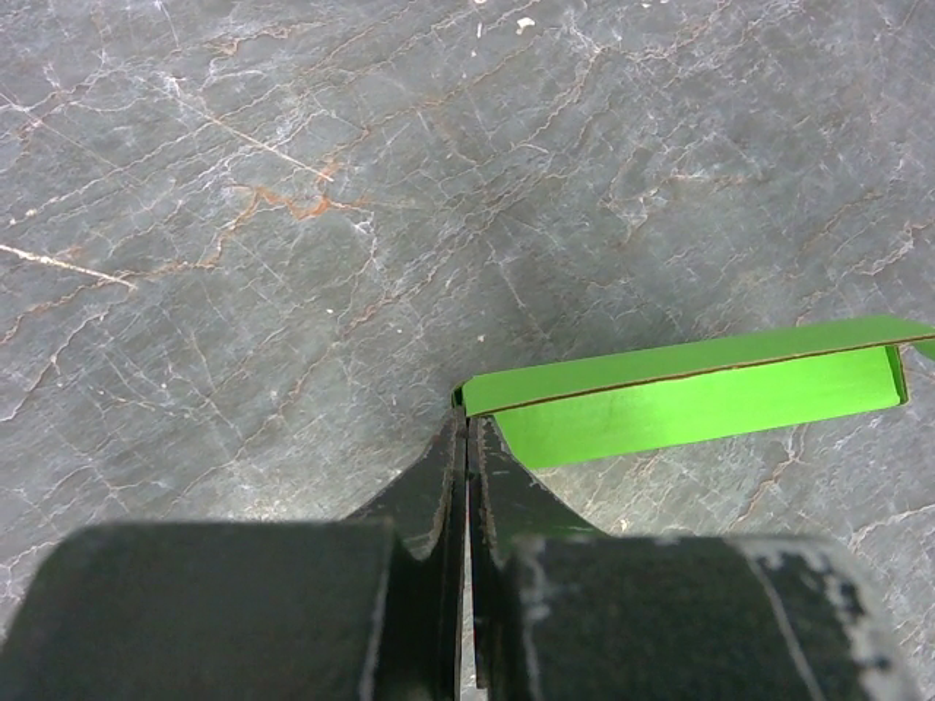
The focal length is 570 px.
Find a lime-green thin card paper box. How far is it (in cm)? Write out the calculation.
Position in the image: (701, 406)
Opposite edges: (691, 343), (706, 440)
Apparent size = √((706 − 691)² + (440 − 343)²) = 98 px
Real size ≈ 2.8 cm
Distance = focal length × real size ÷ apparent size = 570 × 2.8 ÷ 98 = 16.3 cm
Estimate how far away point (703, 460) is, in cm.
24.4
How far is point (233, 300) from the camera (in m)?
0.227
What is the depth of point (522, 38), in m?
0.268
